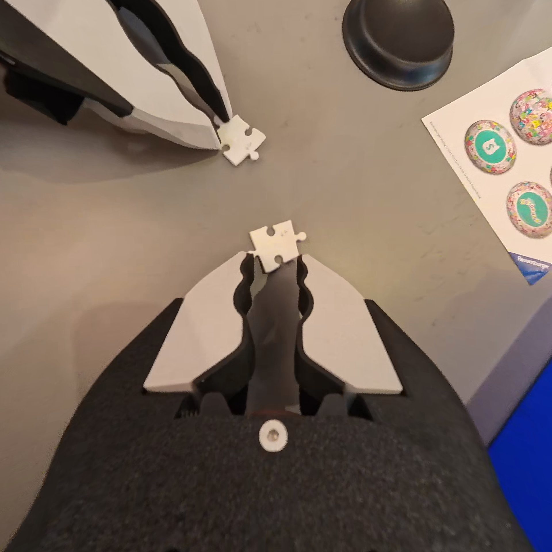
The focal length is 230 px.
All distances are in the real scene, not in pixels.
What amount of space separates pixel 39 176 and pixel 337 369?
0.195m

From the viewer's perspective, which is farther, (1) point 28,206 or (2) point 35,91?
(1) point 28,206

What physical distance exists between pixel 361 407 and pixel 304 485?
2.5cm

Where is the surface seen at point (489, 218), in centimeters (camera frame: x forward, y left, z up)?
(17.5, -16.1, 4.3)

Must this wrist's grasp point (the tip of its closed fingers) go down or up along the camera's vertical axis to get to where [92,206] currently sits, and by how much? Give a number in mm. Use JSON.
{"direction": "up", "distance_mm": 32}

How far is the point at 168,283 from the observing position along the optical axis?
0.141 meters

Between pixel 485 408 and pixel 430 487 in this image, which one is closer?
pixel 430 487

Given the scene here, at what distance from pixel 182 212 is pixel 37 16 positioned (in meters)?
0.086

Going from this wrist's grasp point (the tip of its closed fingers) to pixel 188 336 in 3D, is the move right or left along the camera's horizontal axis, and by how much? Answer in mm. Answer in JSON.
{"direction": "left", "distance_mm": 28}

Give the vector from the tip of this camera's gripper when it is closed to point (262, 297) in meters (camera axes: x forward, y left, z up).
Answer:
(0.005, 0.008, -0.024)

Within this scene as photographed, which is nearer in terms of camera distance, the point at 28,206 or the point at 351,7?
the point at 28,206

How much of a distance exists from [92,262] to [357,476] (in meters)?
0.162

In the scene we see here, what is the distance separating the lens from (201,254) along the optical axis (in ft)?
0.479

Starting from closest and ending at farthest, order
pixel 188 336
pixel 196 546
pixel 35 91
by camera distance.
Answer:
pixel 196 546 < pixel 188 336 < pixel 35 91

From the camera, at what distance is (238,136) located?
0.156 metres

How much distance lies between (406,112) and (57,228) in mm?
251

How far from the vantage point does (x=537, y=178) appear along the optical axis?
7.22 inches

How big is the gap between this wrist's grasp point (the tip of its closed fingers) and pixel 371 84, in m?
0.156

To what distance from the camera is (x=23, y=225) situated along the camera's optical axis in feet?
0.442

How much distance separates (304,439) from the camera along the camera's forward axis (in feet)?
0.159

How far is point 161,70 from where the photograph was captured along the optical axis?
0.106 meters

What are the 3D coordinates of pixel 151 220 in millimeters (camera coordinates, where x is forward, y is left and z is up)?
(145, 77, 35)

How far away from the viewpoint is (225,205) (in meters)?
0.152

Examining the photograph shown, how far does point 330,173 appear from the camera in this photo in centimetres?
16.3

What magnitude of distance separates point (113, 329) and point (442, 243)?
0.224 meters

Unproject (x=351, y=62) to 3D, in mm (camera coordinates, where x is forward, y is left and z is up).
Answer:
(175, -57, 161)

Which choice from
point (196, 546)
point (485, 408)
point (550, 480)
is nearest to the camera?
point (196, 546)
